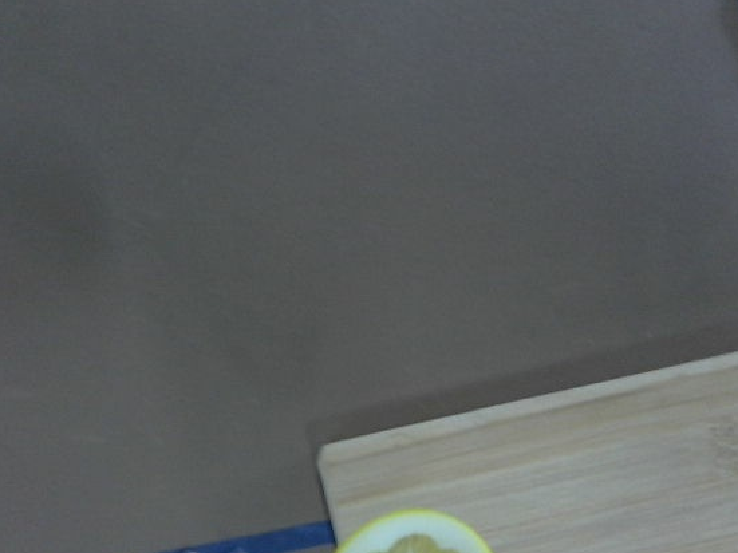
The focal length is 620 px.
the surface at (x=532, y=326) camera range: 258 mm
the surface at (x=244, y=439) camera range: 259 mm
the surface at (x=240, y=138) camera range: 255 mm
